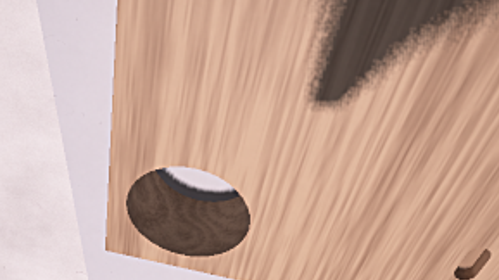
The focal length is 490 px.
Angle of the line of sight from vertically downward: 37 deg
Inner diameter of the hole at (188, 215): 5 centimetres
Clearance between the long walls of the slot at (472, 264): 1 centimetre
